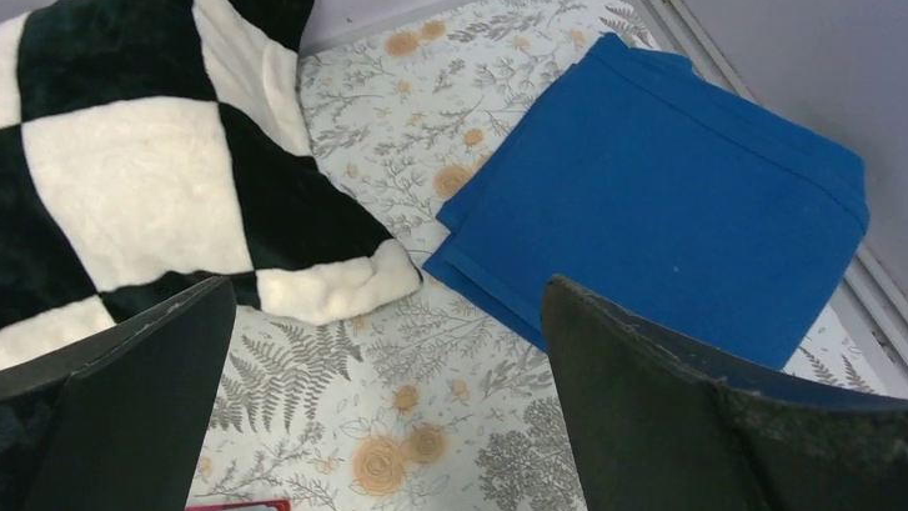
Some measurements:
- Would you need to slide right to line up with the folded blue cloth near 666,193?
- Yes
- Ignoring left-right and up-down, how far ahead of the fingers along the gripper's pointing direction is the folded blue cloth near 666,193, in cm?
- 22.4cm
